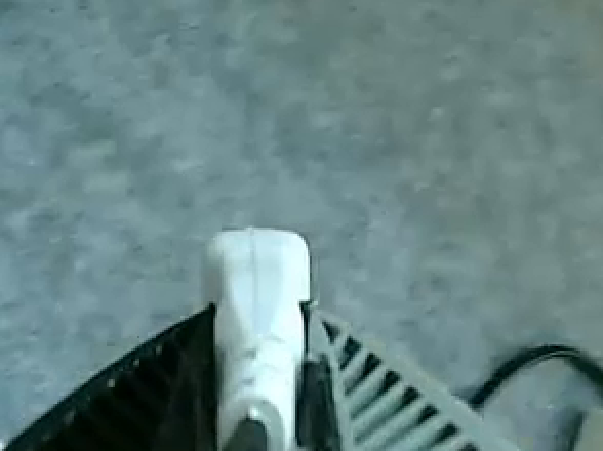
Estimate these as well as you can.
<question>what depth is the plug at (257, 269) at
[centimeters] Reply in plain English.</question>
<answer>The plug at (257, 269) has a depth from the camera of 13.3 centimeters.</answer>
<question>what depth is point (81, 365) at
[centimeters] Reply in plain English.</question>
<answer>Point (81, 365) has a depth from the camera of 20.0 centimeters.</answer>
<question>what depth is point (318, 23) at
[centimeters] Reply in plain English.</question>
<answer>Point (318, 23) has a depth from the camera of 25.2 centimeters.</answer>
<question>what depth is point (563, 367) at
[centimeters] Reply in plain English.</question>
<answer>Point (563, 367) has a depth from the camera of 30.2 centimeters.</answer>
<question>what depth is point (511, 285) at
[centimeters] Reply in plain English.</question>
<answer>Point (511, 285) has a depth from the camera of 29.0 centimeters.</answer>
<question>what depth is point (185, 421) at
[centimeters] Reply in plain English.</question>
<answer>Point (185, 421) has a depth from the camera of 11.0 centimeters.</answer>
